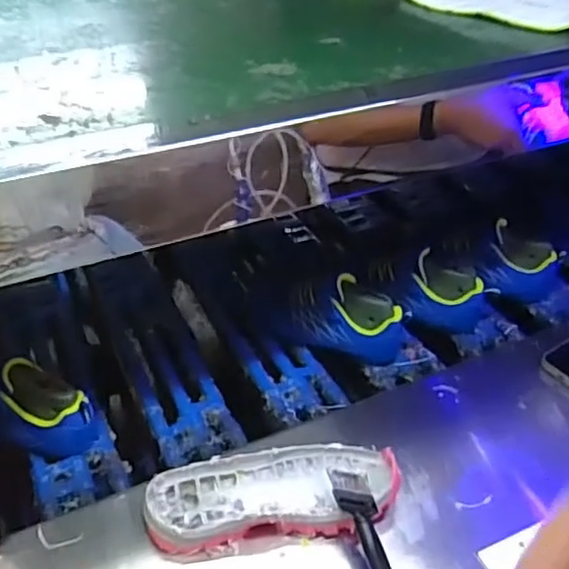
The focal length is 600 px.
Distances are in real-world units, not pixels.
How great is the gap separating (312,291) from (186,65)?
33.5cm

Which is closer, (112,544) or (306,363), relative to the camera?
(112,544)

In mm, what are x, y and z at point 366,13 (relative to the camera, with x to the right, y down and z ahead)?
(104, -346, 781)

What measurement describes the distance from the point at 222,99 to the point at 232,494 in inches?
14.69

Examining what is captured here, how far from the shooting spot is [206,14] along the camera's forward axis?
744 millimetres

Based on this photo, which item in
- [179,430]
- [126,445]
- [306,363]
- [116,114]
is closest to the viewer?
[116,114]

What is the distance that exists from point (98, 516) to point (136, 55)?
467 mm

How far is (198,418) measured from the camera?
28.43 inches

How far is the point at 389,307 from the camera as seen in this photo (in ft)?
2.563

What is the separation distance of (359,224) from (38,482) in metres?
0.659

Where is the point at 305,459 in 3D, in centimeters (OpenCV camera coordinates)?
(2.1, 18.0, 63.0)

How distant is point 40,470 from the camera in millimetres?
646

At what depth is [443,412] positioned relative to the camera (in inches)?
28.20

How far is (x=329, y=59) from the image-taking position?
0.624 meters

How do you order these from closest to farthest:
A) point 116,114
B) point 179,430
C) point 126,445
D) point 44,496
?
point 116,114
point 44,496
point 179,430
point 126,445

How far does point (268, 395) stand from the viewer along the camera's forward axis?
0.758 m

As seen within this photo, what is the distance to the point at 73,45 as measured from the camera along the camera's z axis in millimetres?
635

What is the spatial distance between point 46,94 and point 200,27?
24.7 cm

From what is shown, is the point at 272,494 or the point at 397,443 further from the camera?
the point at 397,443

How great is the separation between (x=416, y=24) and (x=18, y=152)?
518mm

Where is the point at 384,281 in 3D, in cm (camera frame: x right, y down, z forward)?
(13.8, -0.5, 86.0)

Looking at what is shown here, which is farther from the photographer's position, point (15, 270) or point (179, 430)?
point (15, 270)

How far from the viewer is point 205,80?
569 mm
